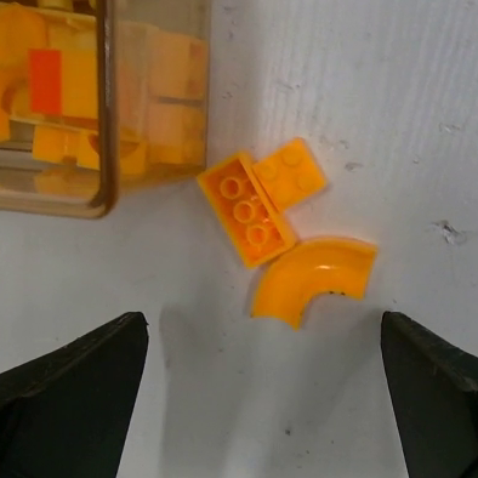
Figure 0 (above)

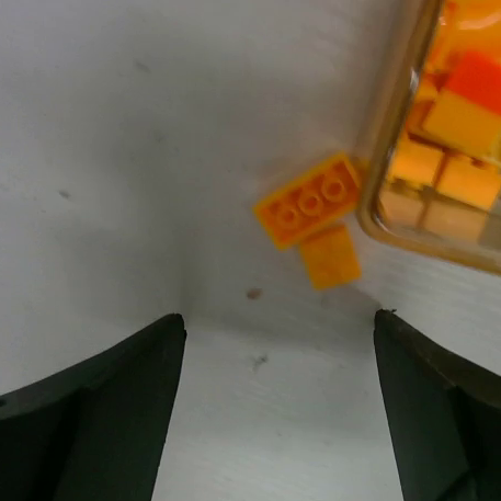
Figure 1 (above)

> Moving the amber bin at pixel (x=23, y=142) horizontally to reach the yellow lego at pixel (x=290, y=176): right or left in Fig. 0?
Right
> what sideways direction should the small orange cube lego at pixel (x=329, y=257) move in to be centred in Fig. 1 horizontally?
Left
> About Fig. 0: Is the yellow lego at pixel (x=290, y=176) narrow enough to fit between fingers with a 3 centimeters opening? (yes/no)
Yes
